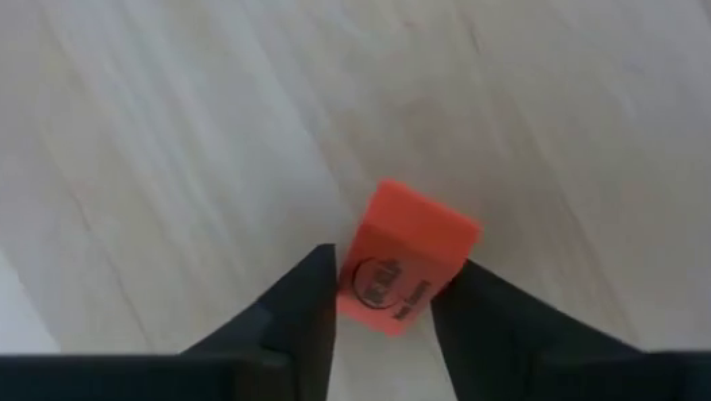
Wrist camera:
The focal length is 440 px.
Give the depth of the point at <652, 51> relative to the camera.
Estimated at 10.2 centimetres.

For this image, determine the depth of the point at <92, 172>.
About 11.5 centimetres from the camera.

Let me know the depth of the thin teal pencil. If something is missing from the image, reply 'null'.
null

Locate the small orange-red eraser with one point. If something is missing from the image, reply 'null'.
<401, 258>

